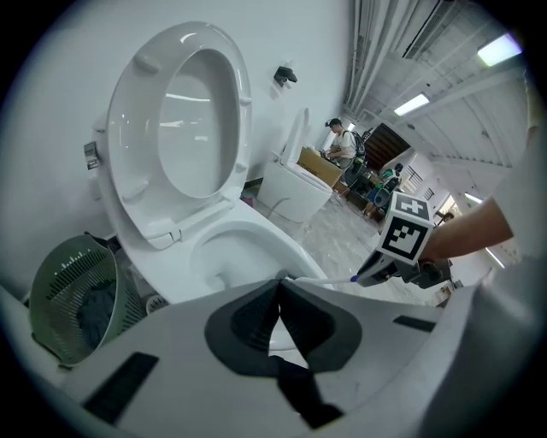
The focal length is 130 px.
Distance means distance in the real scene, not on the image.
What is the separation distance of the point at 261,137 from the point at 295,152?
15.73 inches

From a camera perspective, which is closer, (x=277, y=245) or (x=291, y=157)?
(x=277, y=245)

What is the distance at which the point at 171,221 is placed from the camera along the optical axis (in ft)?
0.758

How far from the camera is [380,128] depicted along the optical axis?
3153 mm

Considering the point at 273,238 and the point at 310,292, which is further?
the point at 273,238

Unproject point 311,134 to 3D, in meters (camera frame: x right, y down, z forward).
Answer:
(0.660, -1.553, 2.132)

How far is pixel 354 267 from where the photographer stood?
1191mm

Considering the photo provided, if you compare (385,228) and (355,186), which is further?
(355,186)

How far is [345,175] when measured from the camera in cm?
351.3

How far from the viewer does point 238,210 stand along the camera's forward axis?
17.25 inches

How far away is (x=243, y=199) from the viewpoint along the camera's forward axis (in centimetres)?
119.0

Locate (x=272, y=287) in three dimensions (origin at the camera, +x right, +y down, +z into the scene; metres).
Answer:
(-0.003, 0.054, 0.091)

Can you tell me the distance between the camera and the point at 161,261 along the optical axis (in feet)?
0.666

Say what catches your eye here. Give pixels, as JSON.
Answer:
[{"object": "pale brush shaft", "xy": [325, 279]}]

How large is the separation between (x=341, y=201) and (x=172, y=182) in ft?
11.324

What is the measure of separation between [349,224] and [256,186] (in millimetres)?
1678

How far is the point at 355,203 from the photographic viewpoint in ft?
11.538

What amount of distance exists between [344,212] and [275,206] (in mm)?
1813
